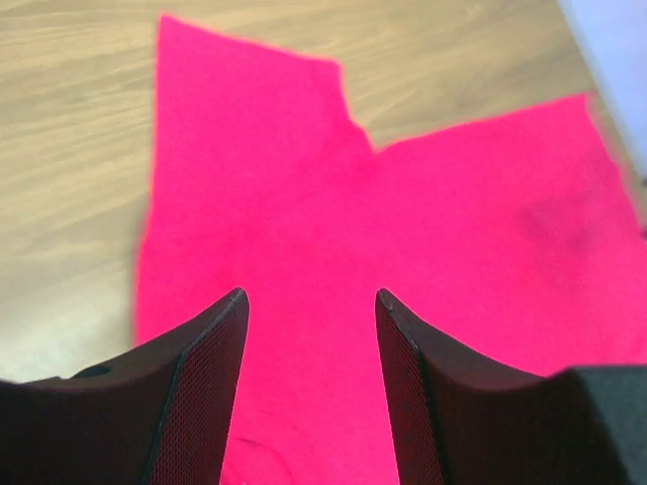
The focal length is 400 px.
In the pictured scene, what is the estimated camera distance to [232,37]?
1.128 feet

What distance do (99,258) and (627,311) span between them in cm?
60.2

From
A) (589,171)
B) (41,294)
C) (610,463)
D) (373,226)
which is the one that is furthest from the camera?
(589,171)

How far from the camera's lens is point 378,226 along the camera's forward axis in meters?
0.371

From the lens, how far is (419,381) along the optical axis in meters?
0.078

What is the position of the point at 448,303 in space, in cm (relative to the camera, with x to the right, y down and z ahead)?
(12.0, 5.5, 39.0)

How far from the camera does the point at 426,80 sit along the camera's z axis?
431 mm

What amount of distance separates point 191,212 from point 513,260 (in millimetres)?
341

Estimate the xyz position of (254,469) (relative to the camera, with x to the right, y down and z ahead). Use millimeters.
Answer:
(-53, 164, 289)

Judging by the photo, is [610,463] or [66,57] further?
[66,57]

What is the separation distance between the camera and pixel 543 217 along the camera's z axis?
0.471 meters

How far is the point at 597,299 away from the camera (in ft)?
1.605

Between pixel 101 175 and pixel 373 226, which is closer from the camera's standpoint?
pixel 101 175

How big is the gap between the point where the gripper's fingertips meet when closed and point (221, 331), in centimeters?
4.5

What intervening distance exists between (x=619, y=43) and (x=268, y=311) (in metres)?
0.656

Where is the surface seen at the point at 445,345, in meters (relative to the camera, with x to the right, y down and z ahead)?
(0.027, 0.023, 0.091)

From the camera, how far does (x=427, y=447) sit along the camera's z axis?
0.238 feet

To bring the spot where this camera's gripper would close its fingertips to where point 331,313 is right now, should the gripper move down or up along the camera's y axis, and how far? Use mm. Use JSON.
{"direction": "down", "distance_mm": 38}

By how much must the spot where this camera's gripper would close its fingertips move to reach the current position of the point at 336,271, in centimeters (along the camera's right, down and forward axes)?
(1.5, 0.2, 19.4)

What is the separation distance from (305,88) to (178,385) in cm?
33.3

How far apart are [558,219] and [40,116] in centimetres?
53.1

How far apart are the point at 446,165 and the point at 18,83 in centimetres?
37.3

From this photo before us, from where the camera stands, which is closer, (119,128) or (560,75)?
(119,128)

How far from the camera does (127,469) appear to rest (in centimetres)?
6.5

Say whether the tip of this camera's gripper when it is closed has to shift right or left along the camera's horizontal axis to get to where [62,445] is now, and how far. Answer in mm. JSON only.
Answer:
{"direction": "left", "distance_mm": 28}

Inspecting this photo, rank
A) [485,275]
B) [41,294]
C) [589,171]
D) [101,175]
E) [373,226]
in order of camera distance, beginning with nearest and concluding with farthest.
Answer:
[41,294], [101,175], [373,226], [485,275], [589,171]

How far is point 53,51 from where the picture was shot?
0.930 feet
